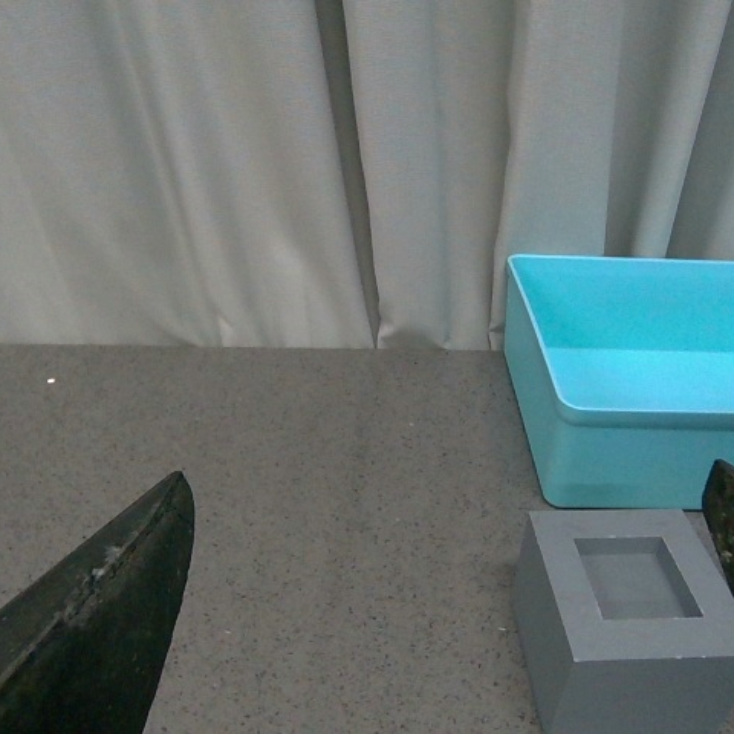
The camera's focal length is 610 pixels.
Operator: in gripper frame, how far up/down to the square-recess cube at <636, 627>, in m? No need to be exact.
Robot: 0.18 down
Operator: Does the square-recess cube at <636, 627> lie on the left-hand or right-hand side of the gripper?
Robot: right
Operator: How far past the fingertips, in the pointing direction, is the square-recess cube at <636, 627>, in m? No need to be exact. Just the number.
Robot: 0.11
